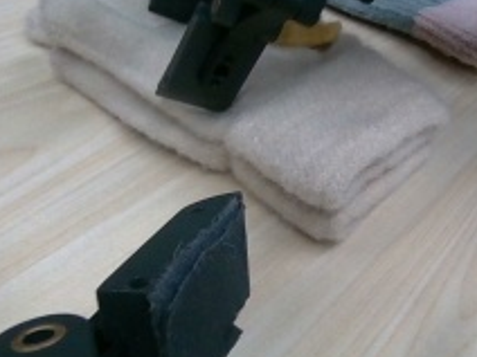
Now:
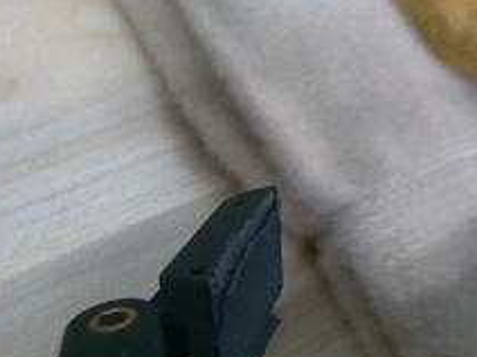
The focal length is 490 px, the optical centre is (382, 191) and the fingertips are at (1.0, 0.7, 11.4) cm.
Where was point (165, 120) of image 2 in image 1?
[128, 139]
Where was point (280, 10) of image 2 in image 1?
[166, 45]
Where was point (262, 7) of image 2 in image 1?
[153, 51]
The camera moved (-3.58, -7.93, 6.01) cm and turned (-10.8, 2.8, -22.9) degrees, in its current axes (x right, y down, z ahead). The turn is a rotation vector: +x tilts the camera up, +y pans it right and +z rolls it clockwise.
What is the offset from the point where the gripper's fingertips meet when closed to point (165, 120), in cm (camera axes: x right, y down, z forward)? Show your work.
Same point in image 1: (128, 139)
Lens distortion: small
Without the rotation = (128, 139) rotated by (10.8, -2.8, 22.9) degrees = (144, -68)
Disparity in y = -68 − 120 = -188 px
Pixels from centre = -68 − 191 = -259 px
Depth = (focal length × move down − pixels from centre × move ahead) ÷ disparity = (490 × (-7.93) − (-259) × 6.01) ÷ (-188) = (-3885.7 − (-1556.59)) ÷ (-188) = -2329.11 ÷ (-188) = 12.4 cm
Right of the camera = (x − centre x) × depth ÷ focal length = (165 − 382) × 12.4 ÷ 490 = -5.5 cm
Down from the camera = (y − centre y) × depth ÷ focal length = (120 − 191) × 12.4 ÷ 490 = -1.8 cm
From the fingertips = (right, down, depth) − fingertips = (-5.5, -1.8, 12.4) − (1.0, 0.7, 11.4) = (-6.5, -2.5, 1.0) cm
Would closing now pinch that exact spot? no
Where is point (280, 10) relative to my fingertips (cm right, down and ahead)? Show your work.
Same point in image 1: (166, 45)
Lens distortion: small
Without the rotation = (166, 45) rotated by (10.8, -2.8, 22.9) degrees = (218, -155)
Disparity in y = -155 − 10 = -165 px
Pixels from centre = -155 − 191 = -346 px
Depth = (focal length × move down − pixels from centre × move ahead) ÷ disparity = (490 × (-7.93) − (-346) × 6.01) ÷ (-165) = (-3885.7 − (-2079.46)) ÷ (-165) = -1806.24 ÷ (-165) = 10.9 cm
Right of the camera = (x − centre x) × depth ÷ focal length = (280 − 382) × 10.9 ÷ 490 = -2.3 cm
Down from the camera = (y − centre y) × depth ÷ focal length = (10 − 191) × 10.9 ÷ 490 = -4.0 cm
From the fingertips = (right, down, depth) − fingertips = (-2.3, -4.0, 10.9) − (1.0, 0.7, 11.4) = (-3.3, -4.7, -0.5) cm
Would closing now pinch that exact spot? no
